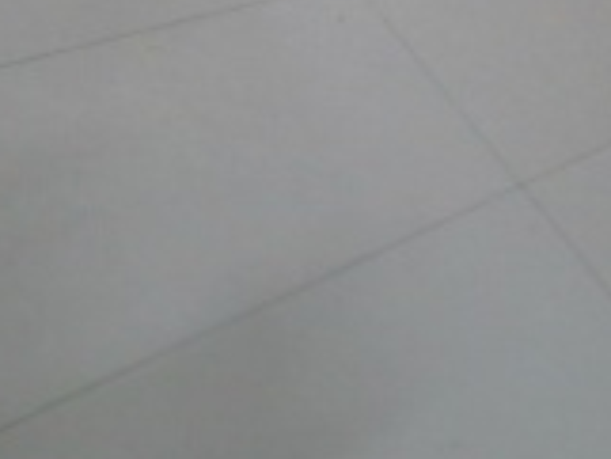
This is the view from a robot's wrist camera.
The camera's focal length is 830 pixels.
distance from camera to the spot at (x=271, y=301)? 8.1 in
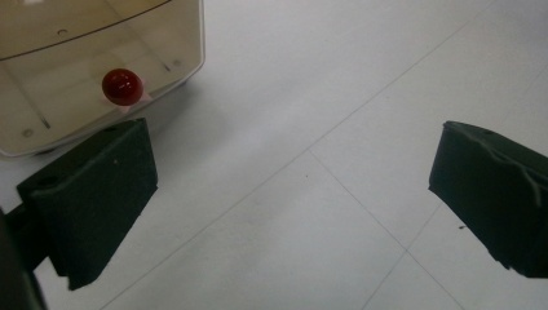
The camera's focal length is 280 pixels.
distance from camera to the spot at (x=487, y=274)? 7.2 in
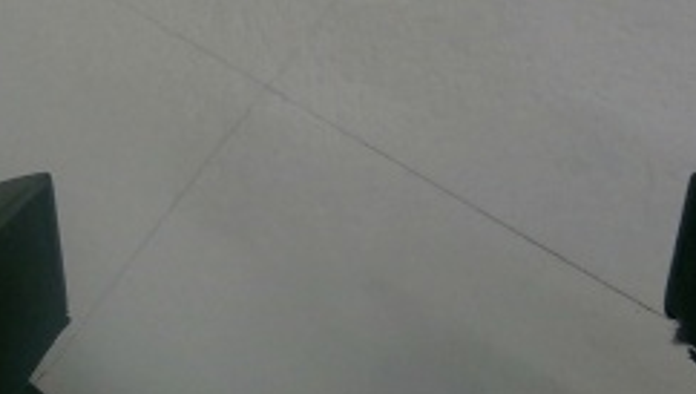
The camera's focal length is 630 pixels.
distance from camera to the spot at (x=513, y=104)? 7.4 in
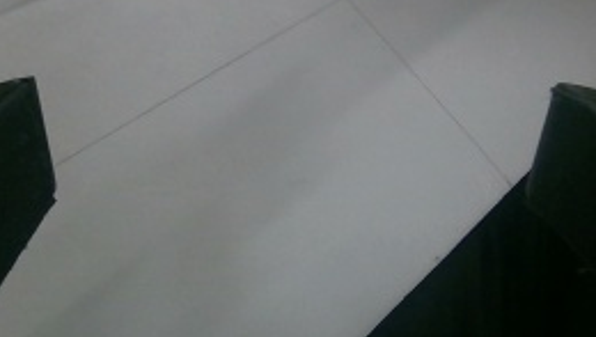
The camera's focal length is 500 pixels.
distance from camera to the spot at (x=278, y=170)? 7.2 in
